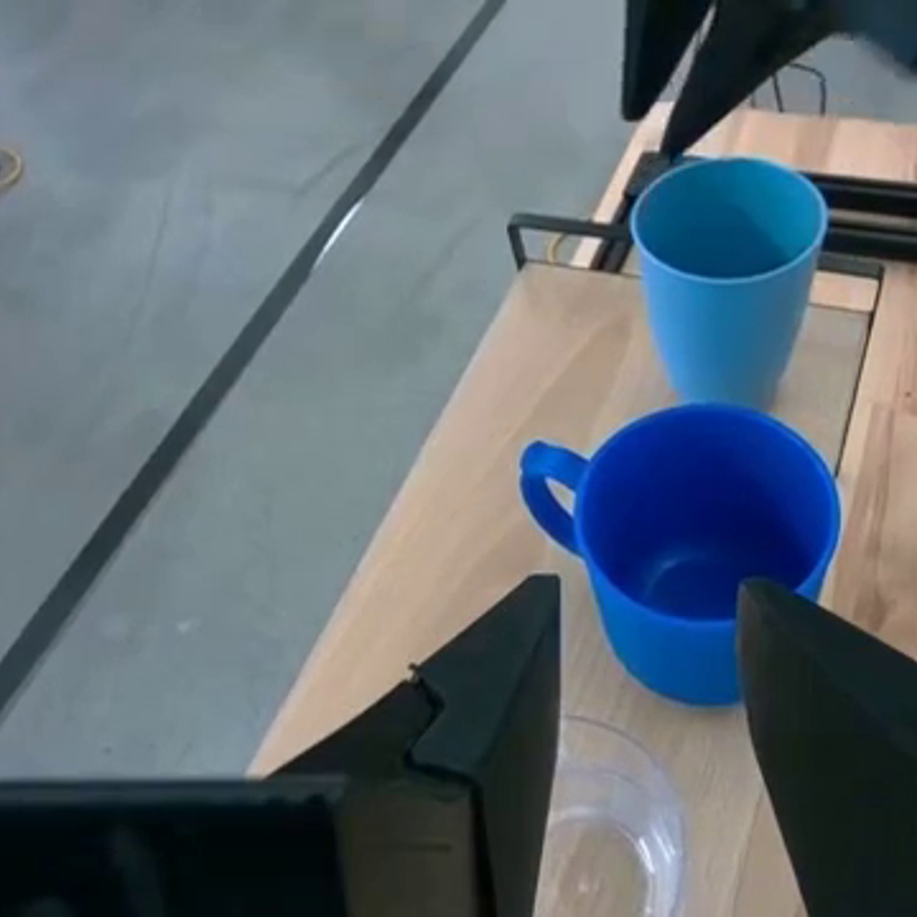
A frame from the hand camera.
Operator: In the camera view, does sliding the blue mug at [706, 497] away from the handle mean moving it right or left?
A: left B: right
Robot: B
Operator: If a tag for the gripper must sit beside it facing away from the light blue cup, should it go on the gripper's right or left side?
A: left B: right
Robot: A
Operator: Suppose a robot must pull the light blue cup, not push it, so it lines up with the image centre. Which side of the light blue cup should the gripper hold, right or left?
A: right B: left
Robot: B
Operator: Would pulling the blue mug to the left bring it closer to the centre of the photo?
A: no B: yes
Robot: B
